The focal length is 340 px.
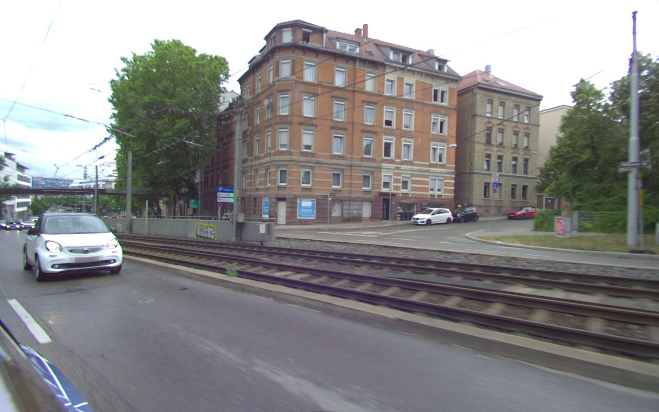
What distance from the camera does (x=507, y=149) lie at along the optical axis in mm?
43344

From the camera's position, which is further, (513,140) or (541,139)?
(541,139)

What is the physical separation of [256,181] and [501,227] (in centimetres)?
2508

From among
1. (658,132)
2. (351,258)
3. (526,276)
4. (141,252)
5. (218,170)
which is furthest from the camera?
(218,170)

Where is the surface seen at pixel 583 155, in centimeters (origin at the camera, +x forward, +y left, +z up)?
(2335, -1768, 328)

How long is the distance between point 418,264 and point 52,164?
3334cm

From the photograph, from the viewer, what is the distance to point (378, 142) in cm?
3641

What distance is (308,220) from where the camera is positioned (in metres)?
33.6

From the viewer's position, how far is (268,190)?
35.0 meters

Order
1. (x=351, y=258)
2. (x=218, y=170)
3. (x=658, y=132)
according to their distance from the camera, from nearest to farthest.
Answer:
(x=351, y=258) → (x=658, y=132) → (x=218, y=170)

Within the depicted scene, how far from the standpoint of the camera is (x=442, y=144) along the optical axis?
130ft

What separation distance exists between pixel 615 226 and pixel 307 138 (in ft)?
80.1

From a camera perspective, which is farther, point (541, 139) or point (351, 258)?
point (541, 139)

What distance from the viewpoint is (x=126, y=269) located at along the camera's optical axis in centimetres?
957

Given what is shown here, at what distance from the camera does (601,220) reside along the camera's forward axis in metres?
20.5

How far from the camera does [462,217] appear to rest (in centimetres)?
3494

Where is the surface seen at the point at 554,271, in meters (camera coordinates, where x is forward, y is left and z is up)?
(9.14, -6.14, -1.73)

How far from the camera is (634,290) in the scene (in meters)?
7.19

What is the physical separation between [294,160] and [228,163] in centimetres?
1725

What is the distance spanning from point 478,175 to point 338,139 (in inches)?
727

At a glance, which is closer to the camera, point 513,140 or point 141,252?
point 141,252

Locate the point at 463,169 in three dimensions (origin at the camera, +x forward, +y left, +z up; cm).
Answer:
(4304, -1745, 430)

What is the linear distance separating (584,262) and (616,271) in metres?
2.86
